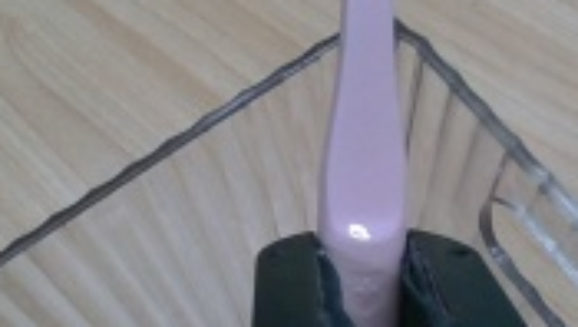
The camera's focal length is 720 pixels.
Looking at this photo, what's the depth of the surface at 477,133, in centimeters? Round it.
23 centimeters
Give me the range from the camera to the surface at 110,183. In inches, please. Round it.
9 inches
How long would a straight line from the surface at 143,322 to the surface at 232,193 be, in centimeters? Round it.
5 centimeters
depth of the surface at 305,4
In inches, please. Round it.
10 inches
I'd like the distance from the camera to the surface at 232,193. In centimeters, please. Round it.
22 centimeters
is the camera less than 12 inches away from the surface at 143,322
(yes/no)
yes
